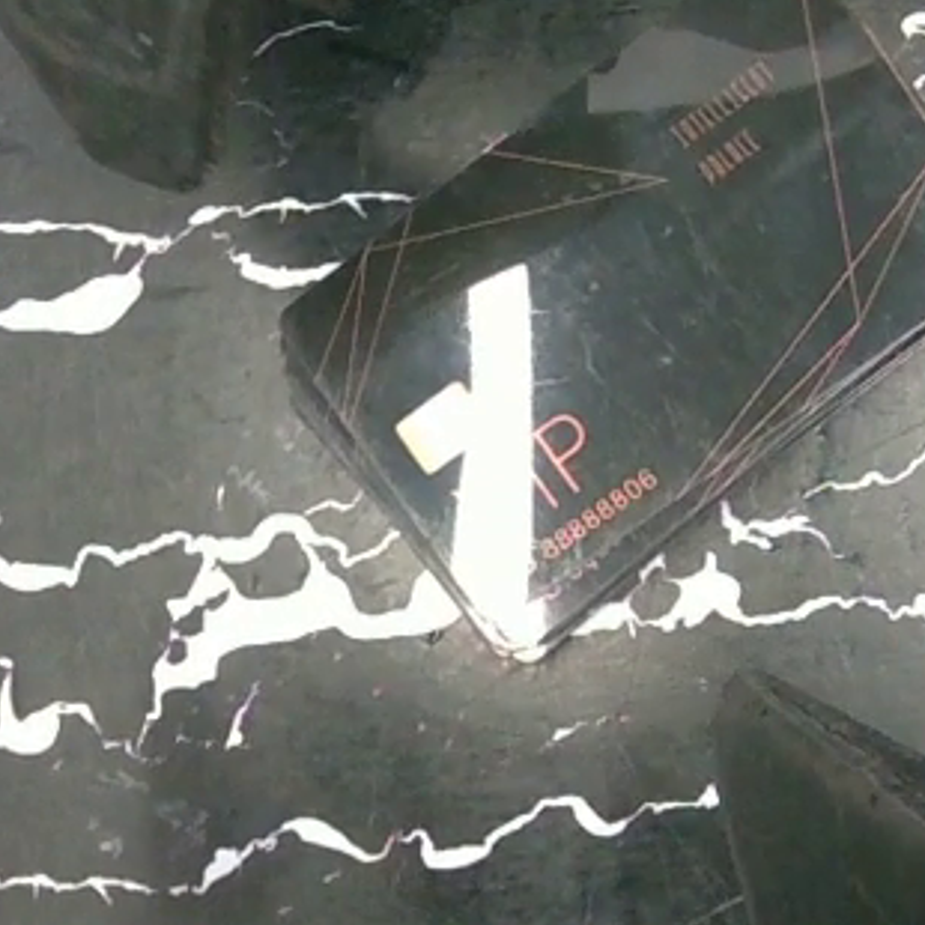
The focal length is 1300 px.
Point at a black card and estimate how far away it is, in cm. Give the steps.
Position in the image: (648, 287)
Edges: (386, 504), (898, 74)
Apparent span = sqrt((898 - 386)^2 + (504 - 74)^2) = 669 px
Real span: about 8.7 cm
Distance = focal length * real span / apparent span = 1300 * 8.7 / 669 = 16.9 cm
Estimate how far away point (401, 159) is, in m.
0.199
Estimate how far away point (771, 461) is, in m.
0.185
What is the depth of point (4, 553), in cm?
21.3
